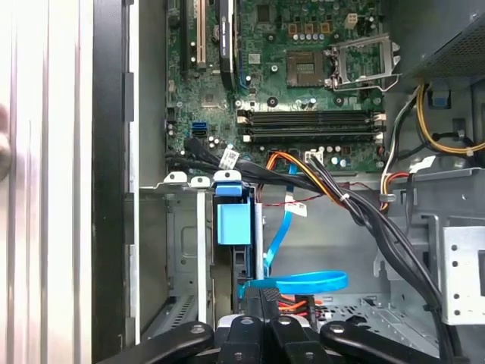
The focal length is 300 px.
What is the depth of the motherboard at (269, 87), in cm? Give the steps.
True span ≈ 23.3 cm
Edges: (167, 87), (380, 87)
Span in the image = 380 - 167 = 213 px
Depth = focal length · true span / span in the image = 300 · 23.3 / 213 = 32.8 cm
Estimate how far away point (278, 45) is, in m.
0.343
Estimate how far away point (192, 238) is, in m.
0.347
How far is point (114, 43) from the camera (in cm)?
18.4
